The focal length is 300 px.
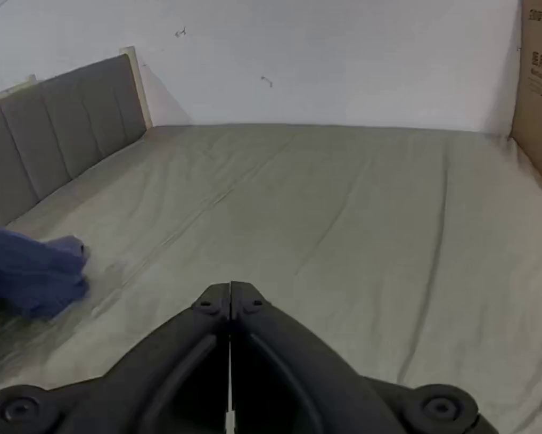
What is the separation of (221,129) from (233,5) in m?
0.471

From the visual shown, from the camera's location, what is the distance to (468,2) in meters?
0.662

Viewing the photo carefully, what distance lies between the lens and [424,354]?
36.2 cm

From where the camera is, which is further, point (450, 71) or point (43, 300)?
point (450, 71)

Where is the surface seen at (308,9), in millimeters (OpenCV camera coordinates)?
(144, -666, 827)

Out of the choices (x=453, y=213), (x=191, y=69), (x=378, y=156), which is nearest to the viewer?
(x=453, y=213)

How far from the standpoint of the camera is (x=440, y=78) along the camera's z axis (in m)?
0.845

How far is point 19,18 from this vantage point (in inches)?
42.91

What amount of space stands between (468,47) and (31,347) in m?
1.346

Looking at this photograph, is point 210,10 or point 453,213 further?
point 210,10

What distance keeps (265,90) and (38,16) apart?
4.585 ft

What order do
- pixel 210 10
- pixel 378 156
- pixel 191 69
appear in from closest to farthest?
1. pixel 378 156
2. pixel 210 10
3. pixel 191 69

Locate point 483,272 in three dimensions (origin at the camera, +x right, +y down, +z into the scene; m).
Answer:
(0.371, 0.112, 0.449)

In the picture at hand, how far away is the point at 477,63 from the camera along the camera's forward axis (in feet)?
2.529

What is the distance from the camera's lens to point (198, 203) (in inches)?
27.95

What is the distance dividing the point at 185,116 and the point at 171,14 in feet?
1.440

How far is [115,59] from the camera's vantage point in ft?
3.210

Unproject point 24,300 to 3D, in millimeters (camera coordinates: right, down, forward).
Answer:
(-425, 173, 408)

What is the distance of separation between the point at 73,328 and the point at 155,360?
486 mm

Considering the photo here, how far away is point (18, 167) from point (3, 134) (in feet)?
0.373

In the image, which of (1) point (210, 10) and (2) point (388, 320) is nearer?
(2) point (388, 320)

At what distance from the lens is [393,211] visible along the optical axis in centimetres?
61.5

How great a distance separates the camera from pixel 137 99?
3.748 ft
